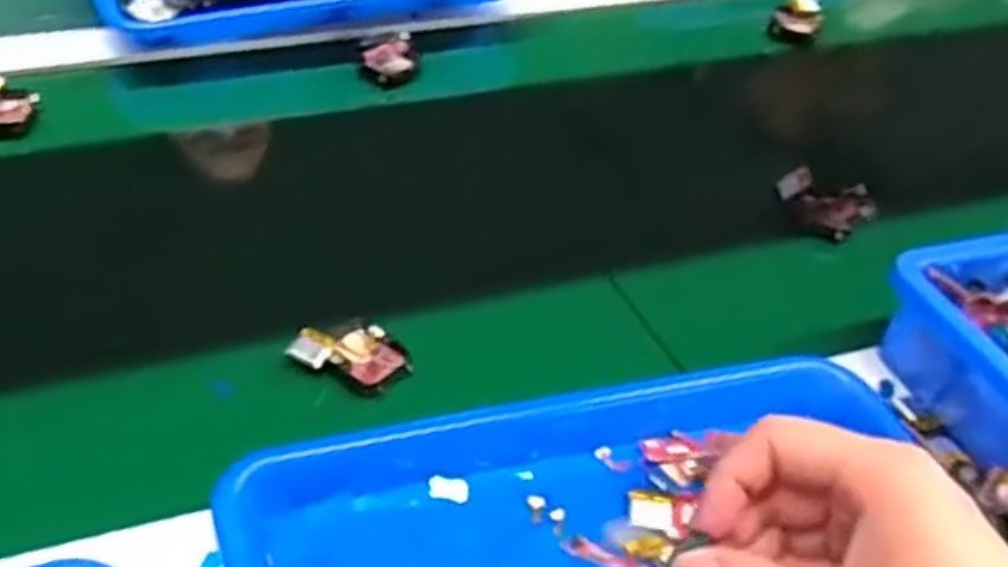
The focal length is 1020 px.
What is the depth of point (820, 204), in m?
0.648
